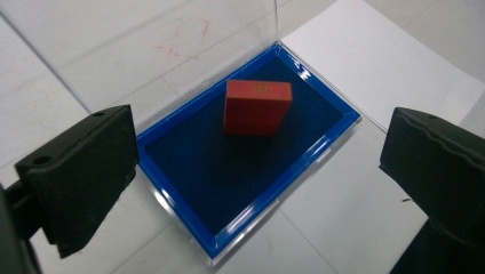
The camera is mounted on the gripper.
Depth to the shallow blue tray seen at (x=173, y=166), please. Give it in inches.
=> About 5.7 in from the camera.
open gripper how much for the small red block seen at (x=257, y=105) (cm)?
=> That'd be about 3.3 cm.
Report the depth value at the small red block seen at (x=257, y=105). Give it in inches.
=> About 5.0 in.
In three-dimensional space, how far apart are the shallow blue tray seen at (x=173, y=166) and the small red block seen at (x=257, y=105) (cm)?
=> It's about 6.2 cm.
